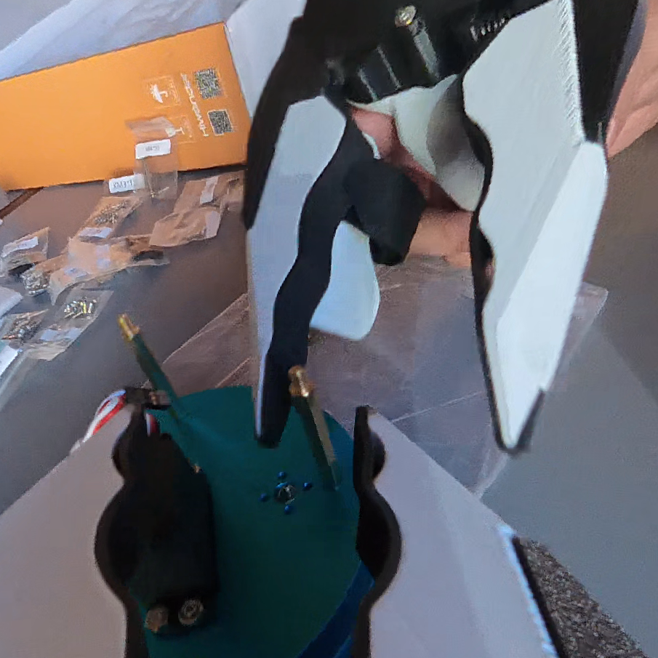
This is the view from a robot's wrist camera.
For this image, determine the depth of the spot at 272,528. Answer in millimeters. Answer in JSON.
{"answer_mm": 163}
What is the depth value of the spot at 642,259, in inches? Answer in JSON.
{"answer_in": 11.4}
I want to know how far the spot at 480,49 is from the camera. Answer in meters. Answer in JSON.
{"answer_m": 0.169}
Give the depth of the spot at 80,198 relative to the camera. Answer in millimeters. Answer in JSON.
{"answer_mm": 506}
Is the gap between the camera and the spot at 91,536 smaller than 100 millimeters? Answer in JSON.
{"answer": true}
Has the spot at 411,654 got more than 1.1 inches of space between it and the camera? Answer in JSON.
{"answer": true}
